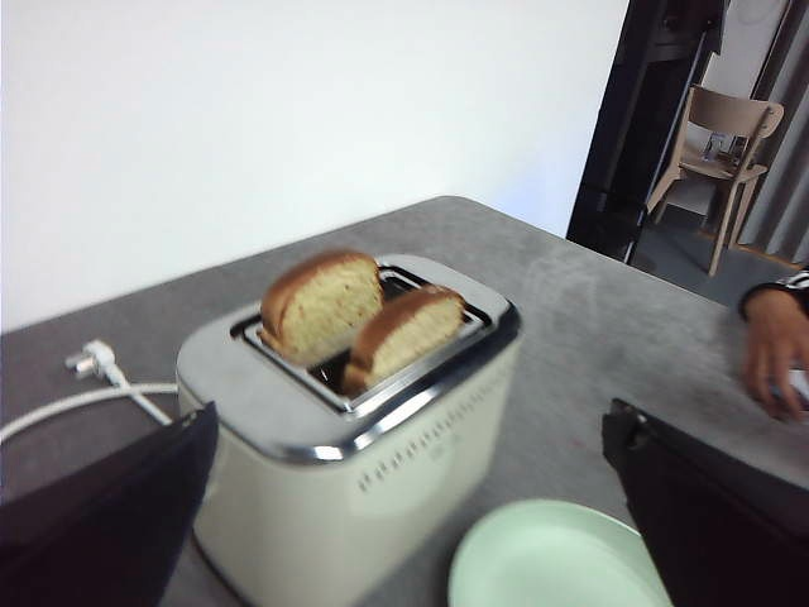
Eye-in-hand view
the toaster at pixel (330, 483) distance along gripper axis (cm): 15.9
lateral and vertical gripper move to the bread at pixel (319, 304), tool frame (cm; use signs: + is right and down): -6.8, 7.2
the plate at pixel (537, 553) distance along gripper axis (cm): 26.2
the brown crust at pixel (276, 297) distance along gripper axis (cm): 25.1
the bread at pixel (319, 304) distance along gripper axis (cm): 27.0
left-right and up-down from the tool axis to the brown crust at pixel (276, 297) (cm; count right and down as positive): -9.3, 6.0
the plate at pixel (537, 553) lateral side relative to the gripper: right
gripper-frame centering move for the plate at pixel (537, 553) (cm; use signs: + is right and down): 10.3, 29.0
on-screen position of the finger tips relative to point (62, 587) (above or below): above
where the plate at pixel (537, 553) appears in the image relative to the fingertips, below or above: below
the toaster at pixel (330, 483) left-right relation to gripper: left
